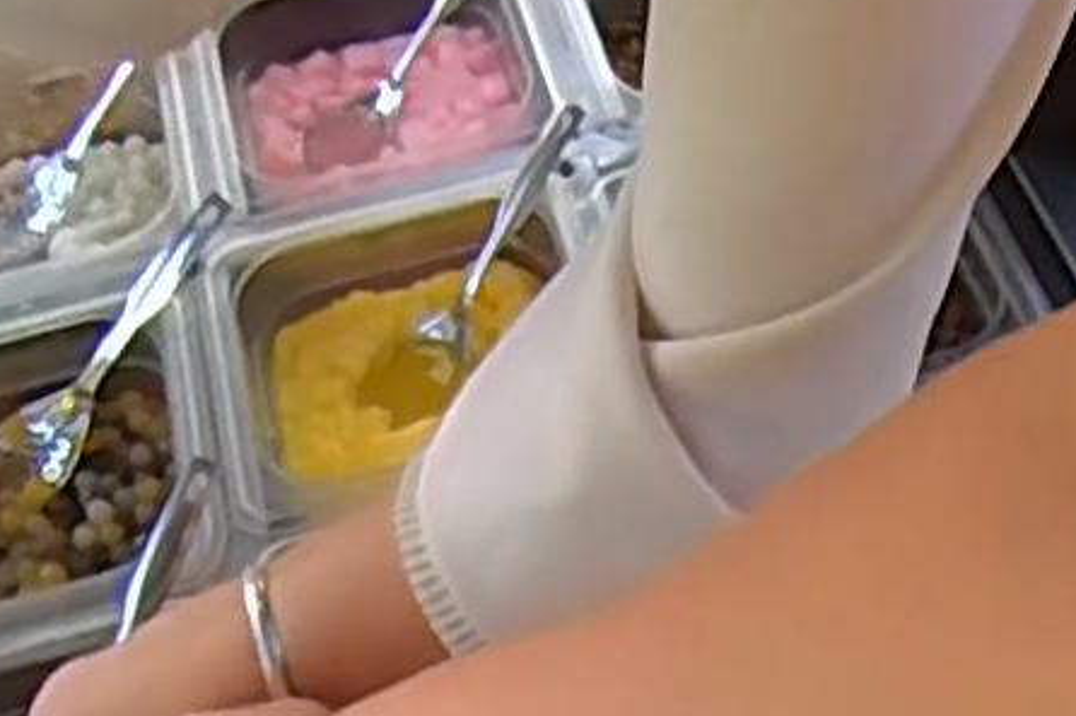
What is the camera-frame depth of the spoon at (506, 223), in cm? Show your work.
Edges: (567, 103), (443, 356)
Real size across the view ~ 13.2 cm
Size in pixels = sqrt((567 - 443)**2 + (356 - 103)**2) = 282 px
Focal length ~ 1600 px
Depth = focal length * real size / size in pixels = 1600 * 13.2 / 282 = 74.9 cm
